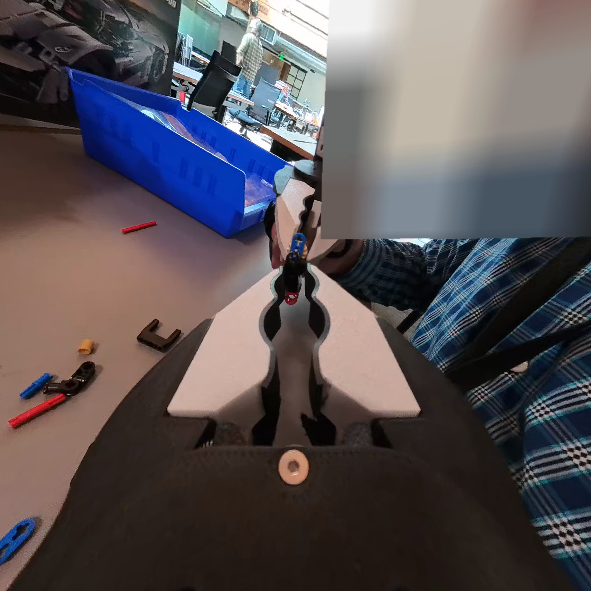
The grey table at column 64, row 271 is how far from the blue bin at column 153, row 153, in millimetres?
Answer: It's about 214mm.
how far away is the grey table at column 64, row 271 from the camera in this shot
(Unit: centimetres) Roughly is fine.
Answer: 22cm or so.
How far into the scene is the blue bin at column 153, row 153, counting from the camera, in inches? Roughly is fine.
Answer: Around 13in.
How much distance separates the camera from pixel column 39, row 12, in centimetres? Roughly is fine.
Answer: The camera is 34cm from pixel column 39, row 12.
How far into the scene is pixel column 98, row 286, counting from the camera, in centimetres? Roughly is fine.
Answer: It's about 22cm away.
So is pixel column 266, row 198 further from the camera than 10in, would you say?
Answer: Yes.
